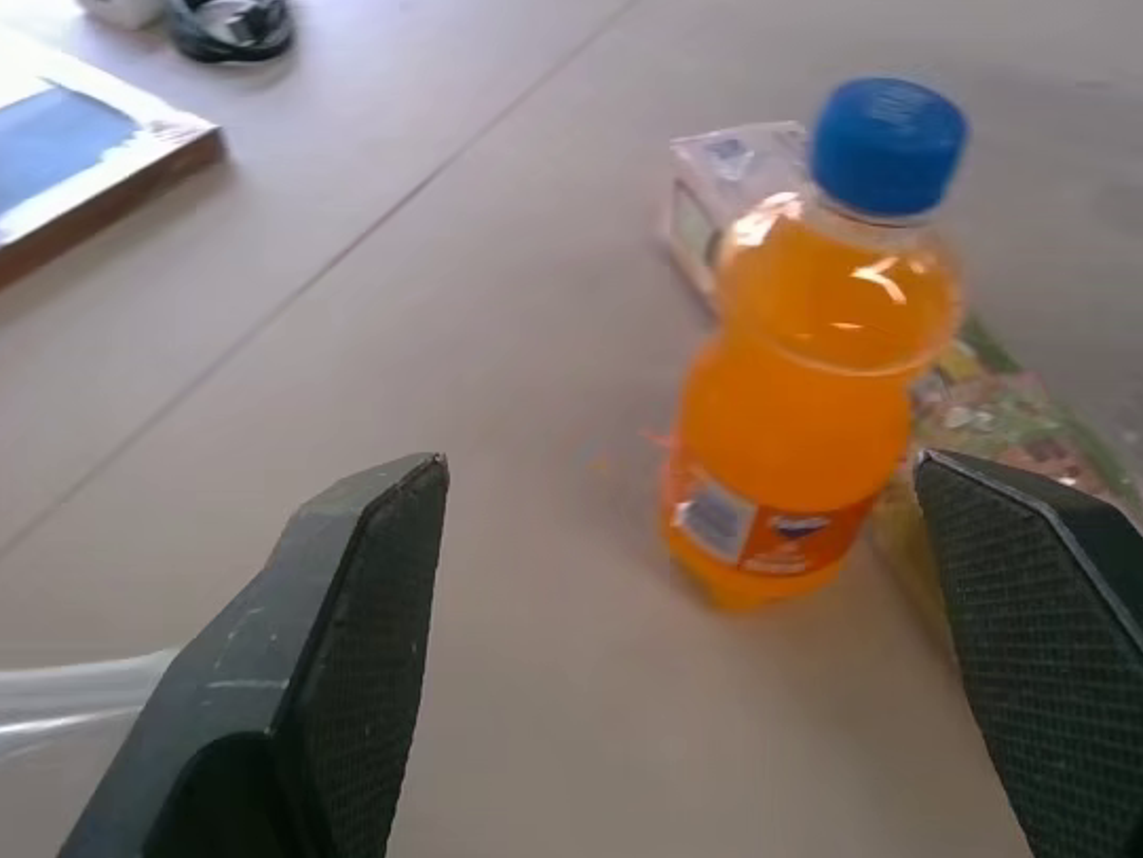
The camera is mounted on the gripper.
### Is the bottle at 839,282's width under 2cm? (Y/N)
N

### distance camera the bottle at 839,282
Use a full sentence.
In camera coordinates, the bottle at 839,282 has a depth of 16.9cm.

